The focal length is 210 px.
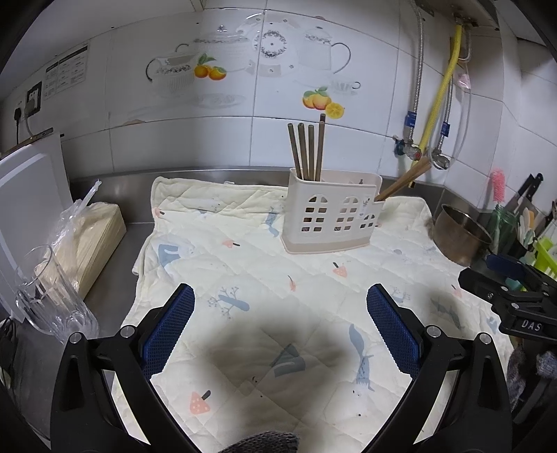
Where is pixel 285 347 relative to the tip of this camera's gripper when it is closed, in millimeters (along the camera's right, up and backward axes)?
(6, -116, -104)

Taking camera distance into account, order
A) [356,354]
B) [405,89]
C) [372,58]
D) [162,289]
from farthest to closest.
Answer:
[405,89] → [372,58] → [162,289] → [356,354]

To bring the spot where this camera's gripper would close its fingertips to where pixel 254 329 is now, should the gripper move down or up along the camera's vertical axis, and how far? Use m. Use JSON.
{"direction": "down", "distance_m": 0.099}

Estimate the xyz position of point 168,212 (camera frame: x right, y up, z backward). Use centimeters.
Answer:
(-23.5, 2.7, -40.6)

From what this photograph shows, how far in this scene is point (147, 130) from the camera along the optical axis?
356 millimetres

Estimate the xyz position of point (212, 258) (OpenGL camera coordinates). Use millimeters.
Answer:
(-118, -57, -354)

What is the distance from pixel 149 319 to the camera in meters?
0.070

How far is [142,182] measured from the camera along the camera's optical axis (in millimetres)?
385

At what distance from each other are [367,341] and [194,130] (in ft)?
1.573

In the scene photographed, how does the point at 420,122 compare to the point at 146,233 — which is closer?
the point at 146,233

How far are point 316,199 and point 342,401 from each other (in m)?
0.292

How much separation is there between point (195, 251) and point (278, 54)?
41.5 cm

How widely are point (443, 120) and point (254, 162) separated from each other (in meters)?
0.548

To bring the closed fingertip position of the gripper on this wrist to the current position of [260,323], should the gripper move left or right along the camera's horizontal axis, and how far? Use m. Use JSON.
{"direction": "left", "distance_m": 0.026}

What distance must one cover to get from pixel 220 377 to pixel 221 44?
21.00 inches

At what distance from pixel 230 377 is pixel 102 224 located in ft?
1.176

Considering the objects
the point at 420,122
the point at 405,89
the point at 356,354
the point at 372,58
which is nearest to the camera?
the point at 356,354

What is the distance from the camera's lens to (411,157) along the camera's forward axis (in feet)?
1.458

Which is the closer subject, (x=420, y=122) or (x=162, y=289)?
(x=162, y=289)

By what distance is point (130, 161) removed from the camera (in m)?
0.380

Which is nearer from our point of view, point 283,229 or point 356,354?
point 356,354

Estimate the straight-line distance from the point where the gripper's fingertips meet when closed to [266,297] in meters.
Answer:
0.186

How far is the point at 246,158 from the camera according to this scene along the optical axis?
44.2 centimetres

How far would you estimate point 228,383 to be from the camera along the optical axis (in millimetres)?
183

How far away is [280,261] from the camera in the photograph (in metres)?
0.371

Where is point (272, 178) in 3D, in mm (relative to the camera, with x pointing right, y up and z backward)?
(-18, 99, -447)

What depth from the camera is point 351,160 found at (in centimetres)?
49.0
